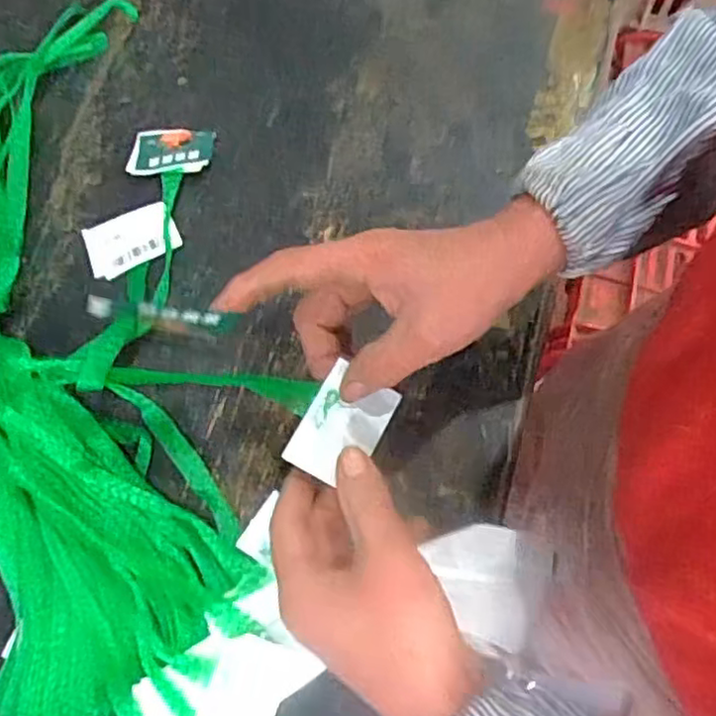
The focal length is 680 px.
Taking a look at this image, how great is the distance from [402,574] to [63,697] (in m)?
0.230

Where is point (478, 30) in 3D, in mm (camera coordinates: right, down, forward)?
(96, -259, 537)

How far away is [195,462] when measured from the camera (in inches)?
17.06

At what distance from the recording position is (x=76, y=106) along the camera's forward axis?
53.7 cm

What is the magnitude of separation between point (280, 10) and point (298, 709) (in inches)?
20.25

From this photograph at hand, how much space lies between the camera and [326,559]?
1.086 feet

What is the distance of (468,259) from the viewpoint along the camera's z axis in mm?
327

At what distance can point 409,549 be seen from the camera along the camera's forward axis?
303 millimetres

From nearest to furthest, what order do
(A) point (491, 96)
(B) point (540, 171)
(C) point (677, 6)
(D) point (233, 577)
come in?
(B) point (540, 171), (D) point (233, 577), (A) point (491, 96), (C) point (677, 6)

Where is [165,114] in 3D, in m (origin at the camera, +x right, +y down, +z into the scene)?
(-0.149, -0.189, 0.529)

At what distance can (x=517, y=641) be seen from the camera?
0.327m

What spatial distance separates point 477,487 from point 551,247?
7.02 inches

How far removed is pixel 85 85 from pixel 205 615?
1.364 feet

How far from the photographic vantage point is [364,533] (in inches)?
11.91

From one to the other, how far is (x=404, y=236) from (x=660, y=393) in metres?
0.138

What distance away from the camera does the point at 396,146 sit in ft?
1.668

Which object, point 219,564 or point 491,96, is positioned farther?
point 491,96

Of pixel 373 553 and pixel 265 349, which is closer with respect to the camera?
pixel 373 553

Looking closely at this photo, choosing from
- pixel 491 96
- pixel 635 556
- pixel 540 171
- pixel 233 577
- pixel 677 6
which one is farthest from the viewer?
pixel 677 6

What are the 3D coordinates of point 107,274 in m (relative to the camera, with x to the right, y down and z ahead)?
(-0.180, -0.060, 0.490)

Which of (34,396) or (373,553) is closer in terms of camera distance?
(373,553)

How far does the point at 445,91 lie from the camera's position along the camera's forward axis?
1.684 ft

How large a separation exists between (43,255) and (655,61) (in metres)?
0.420
